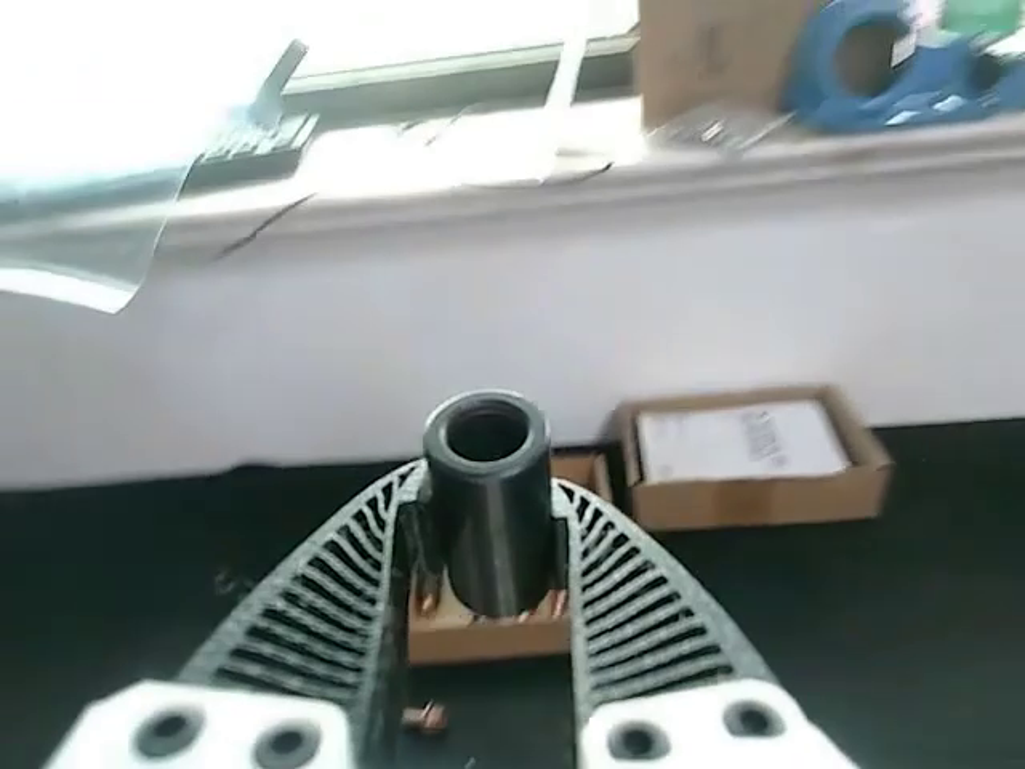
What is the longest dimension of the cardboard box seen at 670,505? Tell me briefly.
Around 18.4 cm, longest side.
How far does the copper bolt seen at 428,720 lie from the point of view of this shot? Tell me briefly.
Close to 45.2 cm.
